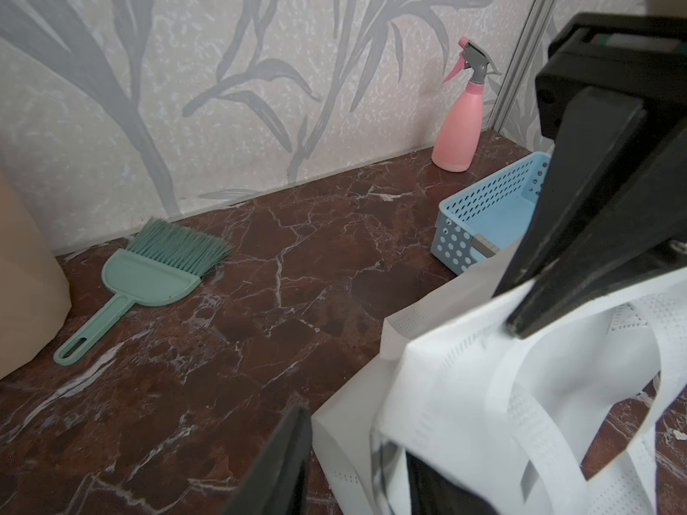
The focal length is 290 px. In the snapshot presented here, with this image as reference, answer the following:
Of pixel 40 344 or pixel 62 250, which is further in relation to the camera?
pixel 62 250

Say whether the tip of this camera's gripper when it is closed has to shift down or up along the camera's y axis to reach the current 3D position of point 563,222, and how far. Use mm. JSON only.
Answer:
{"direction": "up", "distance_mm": 61}

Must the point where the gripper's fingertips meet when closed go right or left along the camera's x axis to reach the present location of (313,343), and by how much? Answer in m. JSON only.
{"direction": "left", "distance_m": 0.038}

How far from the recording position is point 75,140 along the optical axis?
0.365 meters

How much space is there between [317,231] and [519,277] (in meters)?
0.367

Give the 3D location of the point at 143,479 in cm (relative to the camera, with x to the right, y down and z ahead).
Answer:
(-16.4, 17.0, 24.6)

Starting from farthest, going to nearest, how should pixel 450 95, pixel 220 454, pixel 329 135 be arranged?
pixel 450 95
pixel 329 135
pixel 220 454

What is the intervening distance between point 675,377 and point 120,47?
0.543 meters

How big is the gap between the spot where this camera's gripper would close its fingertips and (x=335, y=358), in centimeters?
23.1

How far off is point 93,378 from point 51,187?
9.60 inches

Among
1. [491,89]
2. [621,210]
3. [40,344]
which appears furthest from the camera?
[491,89]

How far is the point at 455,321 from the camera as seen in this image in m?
0.093

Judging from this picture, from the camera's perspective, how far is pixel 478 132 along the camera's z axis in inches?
21.72

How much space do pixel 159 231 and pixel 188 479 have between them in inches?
11.56

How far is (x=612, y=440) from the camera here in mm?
279

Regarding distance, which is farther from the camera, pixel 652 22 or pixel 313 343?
pixel 313 343

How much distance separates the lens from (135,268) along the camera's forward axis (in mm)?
375

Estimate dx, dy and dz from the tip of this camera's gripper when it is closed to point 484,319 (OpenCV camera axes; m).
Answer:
(0.044, -0.030, 0.003)

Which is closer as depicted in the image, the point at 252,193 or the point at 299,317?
the point at 299,317

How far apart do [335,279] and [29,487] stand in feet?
1.032

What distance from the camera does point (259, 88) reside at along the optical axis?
439 mm

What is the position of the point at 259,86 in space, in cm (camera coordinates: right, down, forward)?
(-12.4, -24.1, 43.8)

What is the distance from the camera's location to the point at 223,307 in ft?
1.164

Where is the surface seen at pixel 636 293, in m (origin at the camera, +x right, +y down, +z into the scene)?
(0.115, 0.013, 0.107)

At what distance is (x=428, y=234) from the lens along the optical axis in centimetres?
46.5

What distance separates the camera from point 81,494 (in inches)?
9.37

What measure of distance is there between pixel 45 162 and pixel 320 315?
372 mm
